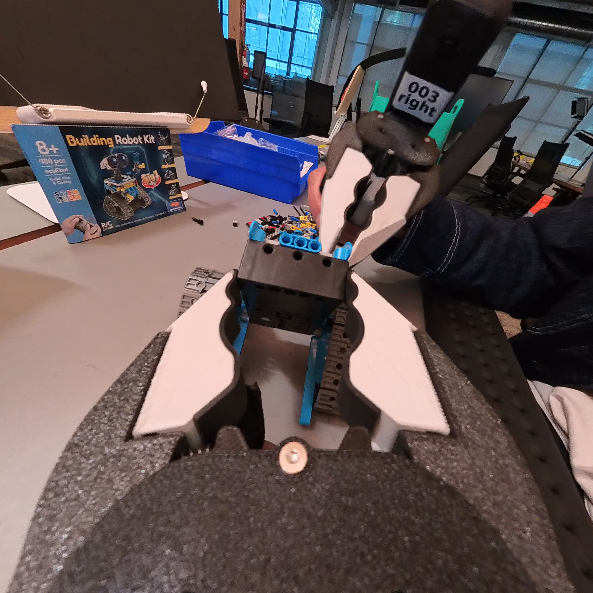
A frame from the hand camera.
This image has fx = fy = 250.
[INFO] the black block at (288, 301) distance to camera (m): 0.143
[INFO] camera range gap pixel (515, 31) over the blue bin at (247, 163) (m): 3.934
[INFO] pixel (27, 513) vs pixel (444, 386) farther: pixel (27, 513)
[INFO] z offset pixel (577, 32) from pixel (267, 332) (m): 3.584
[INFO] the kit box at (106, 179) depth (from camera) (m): 0.330
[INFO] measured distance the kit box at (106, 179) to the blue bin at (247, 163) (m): 0.291
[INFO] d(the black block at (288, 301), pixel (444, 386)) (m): 0.089
